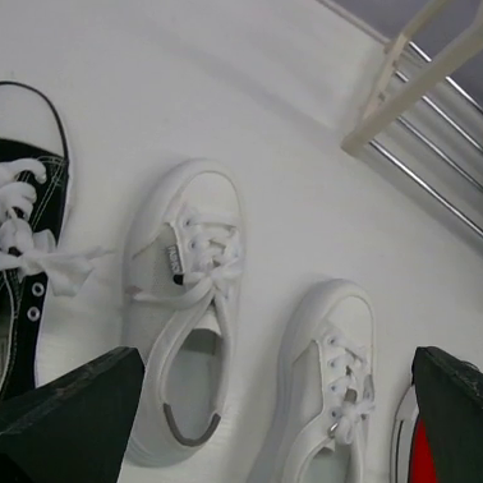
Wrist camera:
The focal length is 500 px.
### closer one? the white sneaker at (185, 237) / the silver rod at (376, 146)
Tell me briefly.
The nearer one is the white sneaker.

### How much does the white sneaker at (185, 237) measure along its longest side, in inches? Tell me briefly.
It's 8.9 inches long.

